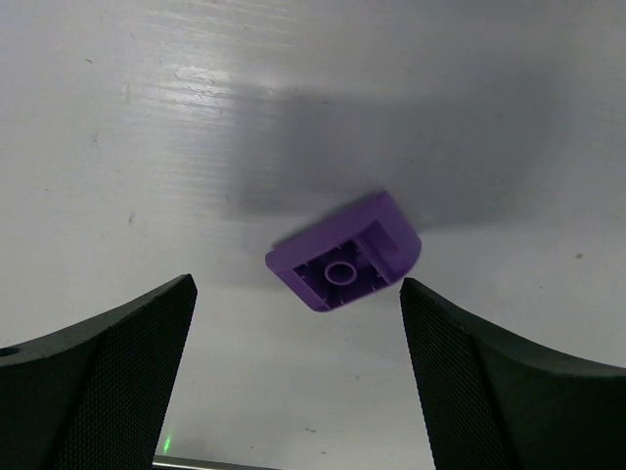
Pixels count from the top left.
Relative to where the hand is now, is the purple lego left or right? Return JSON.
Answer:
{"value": "right"}
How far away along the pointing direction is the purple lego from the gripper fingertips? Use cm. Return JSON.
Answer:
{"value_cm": 1.0}
